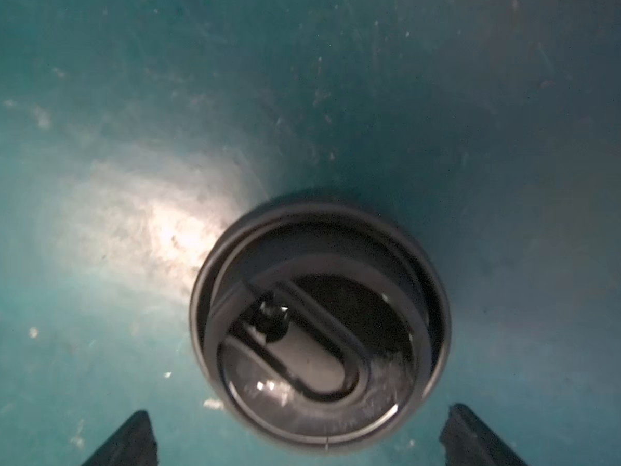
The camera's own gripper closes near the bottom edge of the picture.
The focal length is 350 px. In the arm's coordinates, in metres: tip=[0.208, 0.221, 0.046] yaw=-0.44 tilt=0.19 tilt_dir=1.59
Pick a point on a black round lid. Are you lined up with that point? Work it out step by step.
Black round lid: pixel (319, 311)
Spot straight below the gripper: (296, 388)
Gap right in the image ~ 0.006 m
Gap up in the image ~ 0.027 m
Image right, in the arm's axes = (cos(yaw), sin(yaw)) = (cos(-0.44), sin(-0.44)) = (0.905, -0.426)
Image up, in the arm's axes = (-sin(yaw), cos(yaw)) = (0.426, 0.905)
Move = gap right * image right + gap up * image up = 0.006 * (0.905, -0.426) + 0.027 * (0.426, 0.905) = (0.017, 0.022) m
Target = tip + move = (0.208, 0.221) + (0.017, 0.022) = (0.225, 0.243) m
Length of the move = sqrt(0.017**2 + 0.022**2) = 0.028 m
Lined up (within 0.02 m)? 0.028 >= 0.02, so no
